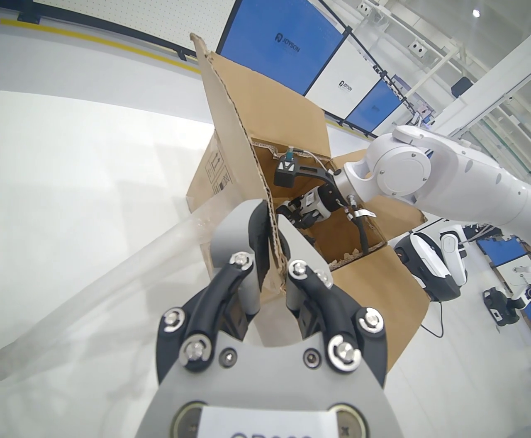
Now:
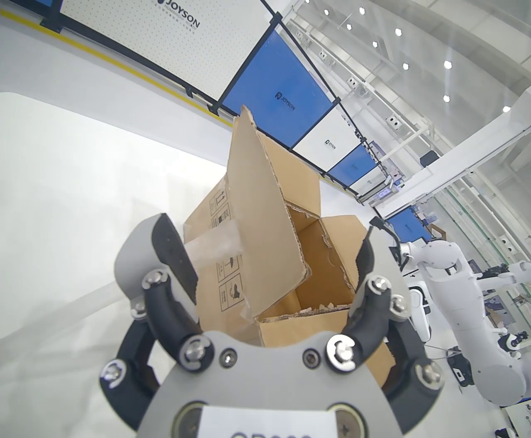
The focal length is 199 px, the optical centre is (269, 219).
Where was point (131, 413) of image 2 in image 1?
on the gripper
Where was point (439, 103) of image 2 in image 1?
[469, 20]
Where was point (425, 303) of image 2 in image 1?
[460, 247]
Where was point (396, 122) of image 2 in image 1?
[421, 49]
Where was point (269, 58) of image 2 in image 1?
out of view
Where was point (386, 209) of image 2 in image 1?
hidden
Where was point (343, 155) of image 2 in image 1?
[361, 96]
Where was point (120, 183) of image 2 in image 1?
[109, 164]
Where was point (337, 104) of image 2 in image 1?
[349, 35]
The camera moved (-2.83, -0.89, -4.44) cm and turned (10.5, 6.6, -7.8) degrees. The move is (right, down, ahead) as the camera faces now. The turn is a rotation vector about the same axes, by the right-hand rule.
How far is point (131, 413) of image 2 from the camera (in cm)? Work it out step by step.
Match in image 1: it moves with the camera, so can't triangulate
Depth ≈ 6.0 cm
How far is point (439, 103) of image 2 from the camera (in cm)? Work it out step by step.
Match in image 1: (469, 20)
Lens distortion: too large to triangulate
Depth ≈ 509.1 cm
